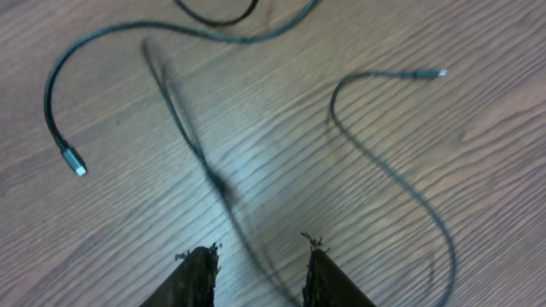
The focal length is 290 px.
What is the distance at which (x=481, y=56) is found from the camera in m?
0.313

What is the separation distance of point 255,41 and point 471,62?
0.228 meters

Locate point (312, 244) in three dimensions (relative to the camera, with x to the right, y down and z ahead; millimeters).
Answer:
(37, 85, 273)

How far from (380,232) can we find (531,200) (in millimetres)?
153

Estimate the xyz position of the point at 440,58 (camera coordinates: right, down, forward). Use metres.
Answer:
(0.177, -0.100, 0.311)

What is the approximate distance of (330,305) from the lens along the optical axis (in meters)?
0.068

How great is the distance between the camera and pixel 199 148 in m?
0.285

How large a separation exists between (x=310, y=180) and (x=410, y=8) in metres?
0.218

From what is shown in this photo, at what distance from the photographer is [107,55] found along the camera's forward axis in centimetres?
29.8

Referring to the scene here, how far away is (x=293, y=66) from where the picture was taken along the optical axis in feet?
0.996

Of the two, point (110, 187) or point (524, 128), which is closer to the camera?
point (110, 187)

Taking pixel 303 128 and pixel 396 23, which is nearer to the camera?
pixel 303 128

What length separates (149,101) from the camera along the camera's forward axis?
0.291 m

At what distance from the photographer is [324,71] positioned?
0.304m

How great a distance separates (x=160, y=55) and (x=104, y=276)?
0.726 feet

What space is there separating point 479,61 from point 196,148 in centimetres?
30.8

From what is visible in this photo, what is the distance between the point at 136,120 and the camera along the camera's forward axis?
287 mm

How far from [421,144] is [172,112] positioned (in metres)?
0.251

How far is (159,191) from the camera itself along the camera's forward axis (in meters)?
0.276

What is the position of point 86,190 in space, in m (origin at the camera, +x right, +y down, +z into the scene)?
(-0.179, 0.036, 0.274)

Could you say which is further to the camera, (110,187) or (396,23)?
(396,23)
